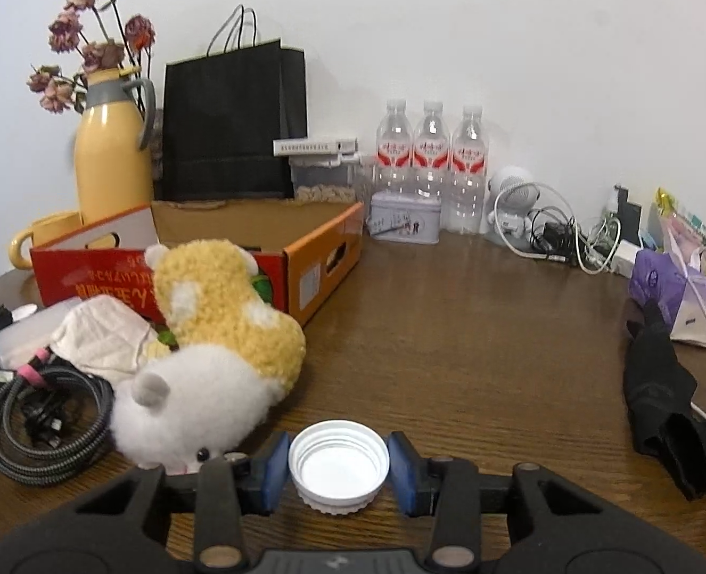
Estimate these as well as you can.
[request] Depth reading at the desk at <470, 336>?
[reply] 31.8 centimeters
[request] the depth at the spot at <54, 153>?
[reply] 85.2 centimeters
[request] depth from camera for the spot at <392, 242>
[reply] 58.6 centimeters
[request] Depth estimate for the red cardboard box at <317, 261>, please.
[reply] 32.4 centimeters
[request] Give the depth of the bottle cap at <338, 467> relative to the camera.
[reply] 13.7 centimeters
[request] How far off is the plush hamster at <211, 368> from whoever took this picture?
[reply] 16.8 centimeters
